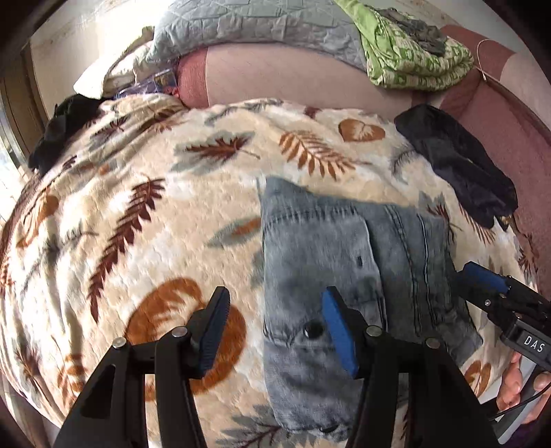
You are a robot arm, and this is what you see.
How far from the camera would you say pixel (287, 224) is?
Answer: About 7.4 inches.
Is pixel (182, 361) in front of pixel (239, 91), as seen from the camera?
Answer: Yes.
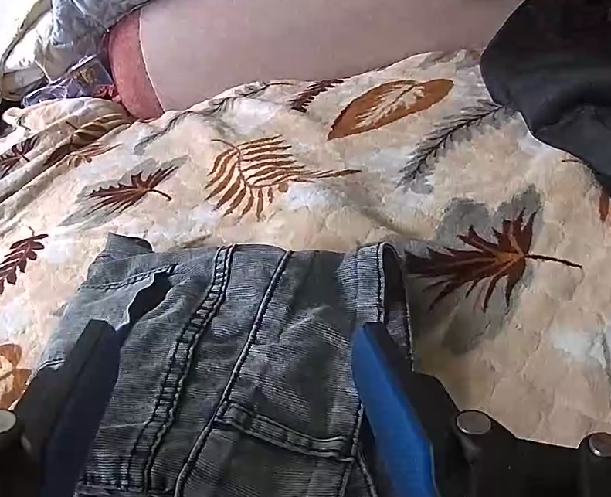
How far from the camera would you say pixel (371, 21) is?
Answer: About 23.7 inches.
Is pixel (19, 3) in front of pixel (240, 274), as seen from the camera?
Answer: No.
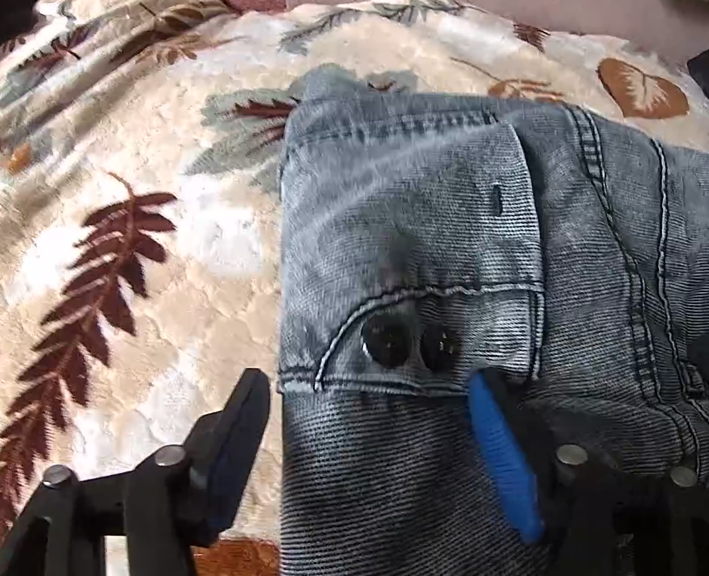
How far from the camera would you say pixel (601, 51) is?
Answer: About 13.3 inches.
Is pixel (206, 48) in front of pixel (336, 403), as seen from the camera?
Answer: No.
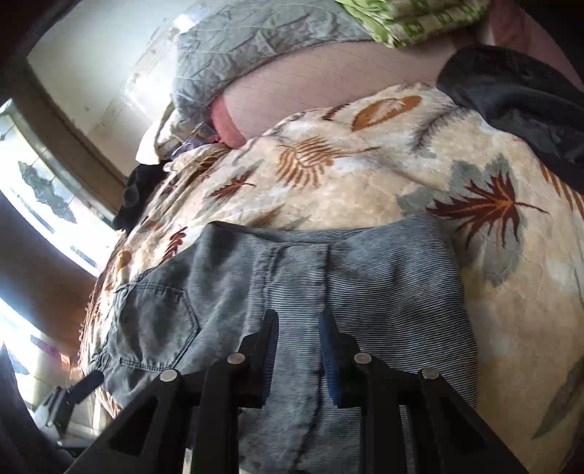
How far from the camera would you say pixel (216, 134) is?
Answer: About 23.6 inches.
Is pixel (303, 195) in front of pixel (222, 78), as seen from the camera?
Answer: Yes.
